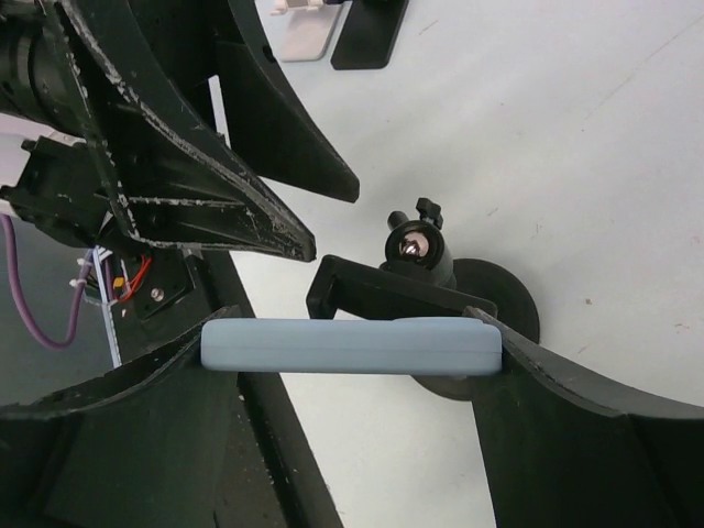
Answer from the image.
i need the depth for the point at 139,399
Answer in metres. 0.075 m
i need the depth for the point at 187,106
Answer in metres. 0.162 m
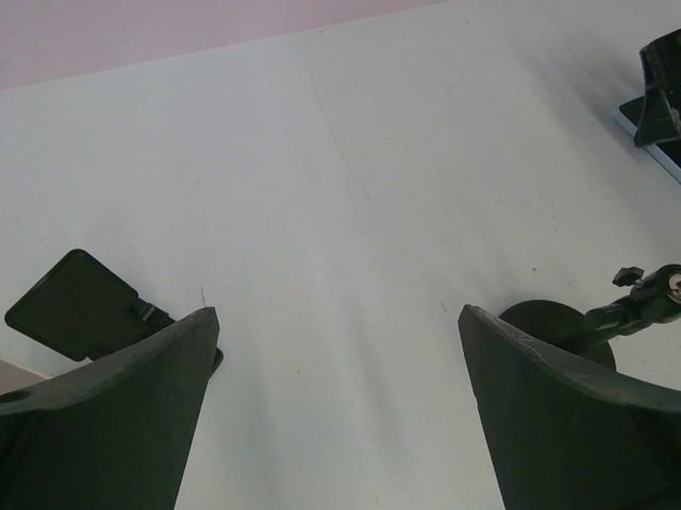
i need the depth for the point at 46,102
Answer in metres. 0.552 m
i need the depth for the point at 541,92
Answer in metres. 0.536 m
